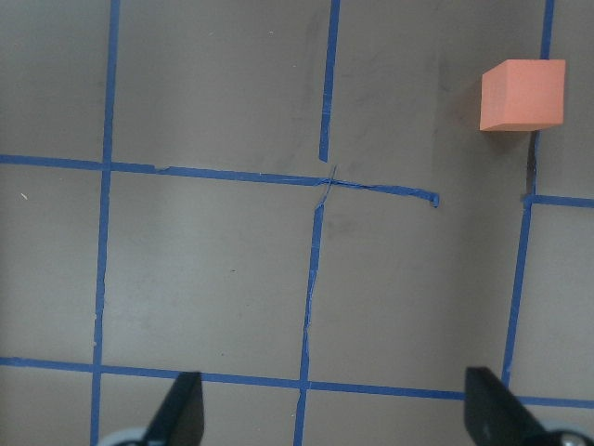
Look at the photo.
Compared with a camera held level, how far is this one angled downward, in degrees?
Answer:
85 deg
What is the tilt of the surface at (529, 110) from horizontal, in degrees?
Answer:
1 deg
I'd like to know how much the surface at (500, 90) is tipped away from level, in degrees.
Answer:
89 deg
